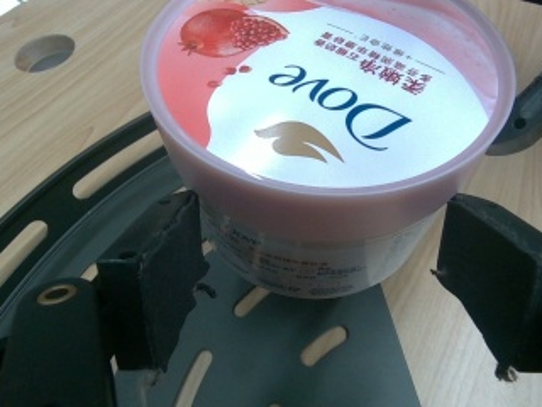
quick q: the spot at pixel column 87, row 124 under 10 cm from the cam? nope
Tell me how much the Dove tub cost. I can't tell the tub's price from this photo.
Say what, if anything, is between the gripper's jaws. A round pink Dove tub is between the jaws, though I can't tell whether it's firmly gripped.
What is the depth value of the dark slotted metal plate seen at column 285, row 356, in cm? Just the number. 17.1
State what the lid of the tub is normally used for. Closing the tub and protecting its contents.
